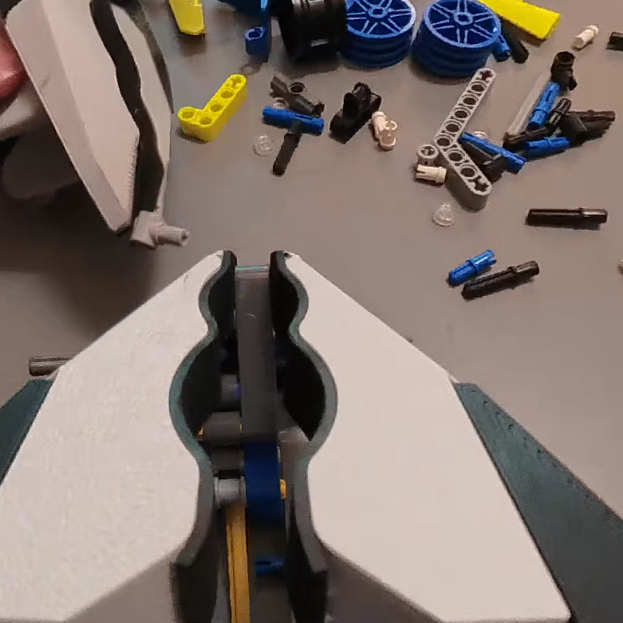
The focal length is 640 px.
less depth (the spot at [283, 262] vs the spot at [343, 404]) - The spot at [343, 404].
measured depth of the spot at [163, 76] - 225 mm.
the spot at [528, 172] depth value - 238 mm.
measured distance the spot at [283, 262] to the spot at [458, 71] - 171 mm.
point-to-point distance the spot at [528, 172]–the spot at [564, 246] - 33 mm.
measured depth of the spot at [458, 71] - 260 mm.
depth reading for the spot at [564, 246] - 221 mm.
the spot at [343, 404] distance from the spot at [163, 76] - 175 mm.
